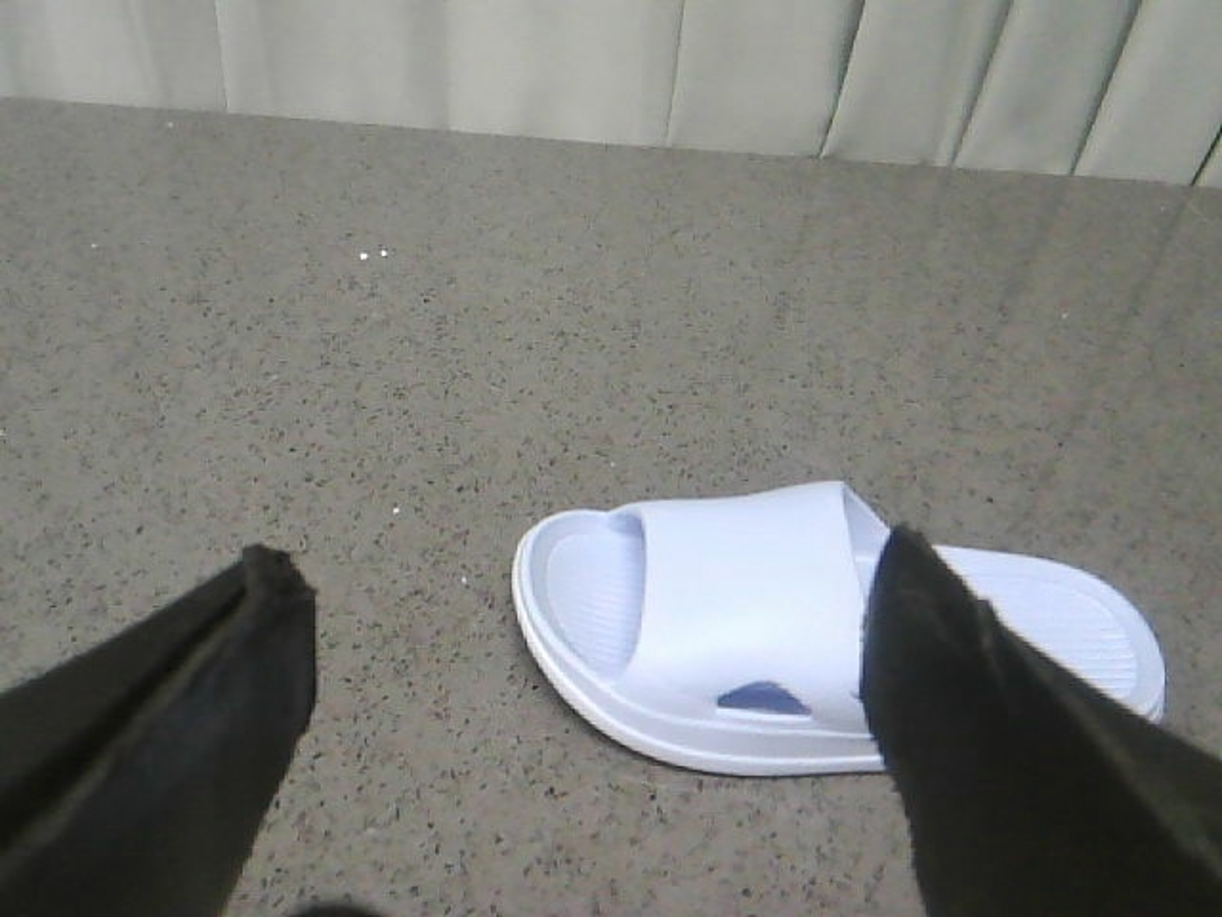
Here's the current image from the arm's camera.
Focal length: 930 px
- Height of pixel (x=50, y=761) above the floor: 232 millimetres.
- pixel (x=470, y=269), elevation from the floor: 0 millimetres.
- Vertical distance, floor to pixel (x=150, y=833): 219 millimetres.
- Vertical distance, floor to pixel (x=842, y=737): 19 millimetres.
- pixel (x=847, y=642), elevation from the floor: 49 millimetres.
